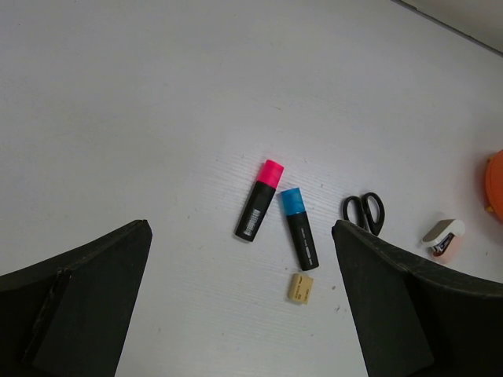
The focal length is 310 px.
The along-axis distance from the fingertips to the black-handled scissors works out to 160 mm.
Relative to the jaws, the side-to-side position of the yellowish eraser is 64 mm to the right.
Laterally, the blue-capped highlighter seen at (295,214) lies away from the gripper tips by 59 mm to the right.
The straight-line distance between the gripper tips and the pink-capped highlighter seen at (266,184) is 234 mm.
